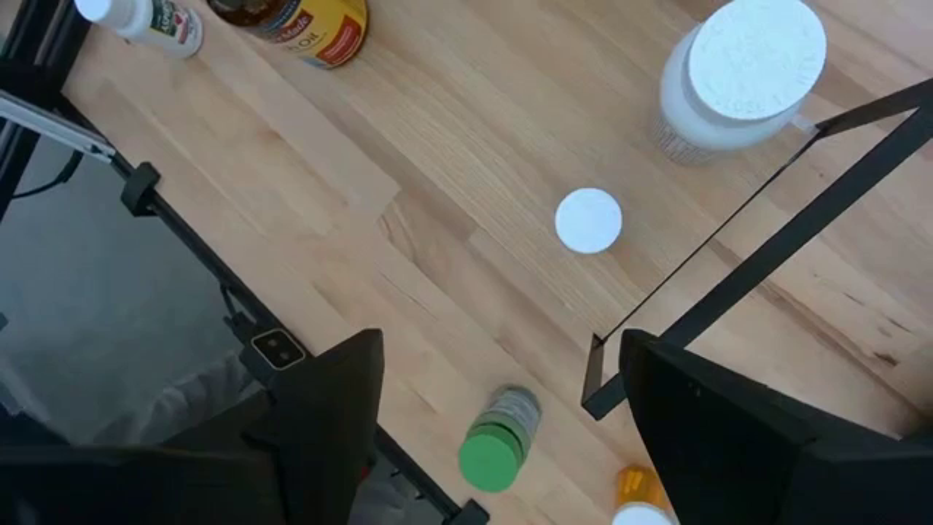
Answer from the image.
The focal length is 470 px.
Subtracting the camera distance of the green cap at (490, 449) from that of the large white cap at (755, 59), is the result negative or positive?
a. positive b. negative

b.

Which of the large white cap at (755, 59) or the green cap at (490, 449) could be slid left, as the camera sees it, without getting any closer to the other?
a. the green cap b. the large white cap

a.

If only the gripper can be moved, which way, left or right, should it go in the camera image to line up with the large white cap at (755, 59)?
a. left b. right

b.

